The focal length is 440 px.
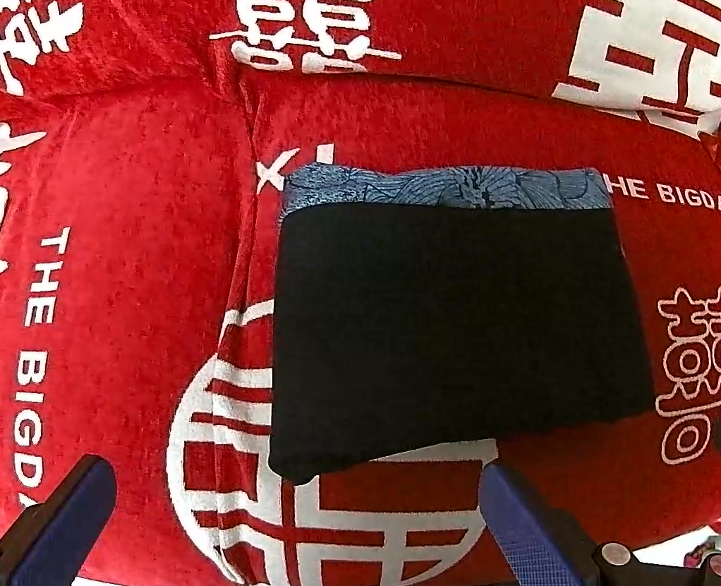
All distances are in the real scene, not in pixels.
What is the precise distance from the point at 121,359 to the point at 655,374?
0.479 m

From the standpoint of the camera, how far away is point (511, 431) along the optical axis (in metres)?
0.260

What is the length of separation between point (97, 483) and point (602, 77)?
54.9 cm

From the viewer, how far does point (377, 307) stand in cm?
27.3

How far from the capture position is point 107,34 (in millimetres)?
322

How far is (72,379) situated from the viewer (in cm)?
30.9

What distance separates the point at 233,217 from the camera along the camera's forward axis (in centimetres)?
40.4

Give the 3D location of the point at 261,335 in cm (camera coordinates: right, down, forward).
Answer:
(-8.2, 3.5, 35.7)

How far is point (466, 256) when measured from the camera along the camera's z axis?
0.950 ft

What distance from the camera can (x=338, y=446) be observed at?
25.0 centimetres

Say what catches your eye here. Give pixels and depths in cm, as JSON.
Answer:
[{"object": "sofa cover", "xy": [136, 275], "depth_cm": 35.1}]

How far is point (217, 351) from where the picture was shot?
1.136ft

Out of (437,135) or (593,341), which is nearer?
(593,341)

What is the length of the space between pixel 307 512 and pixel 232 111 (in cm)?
41.3

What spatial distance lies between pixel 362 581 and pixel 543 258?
0.293m

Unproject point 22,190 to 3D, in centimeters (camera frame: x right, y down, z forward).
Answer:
(-36.7, -12.4, 37.1)

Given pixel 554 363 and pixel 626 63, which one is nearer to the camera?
pixel 554 363

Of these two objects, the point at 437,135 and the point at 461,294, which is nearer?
the point at 461,294
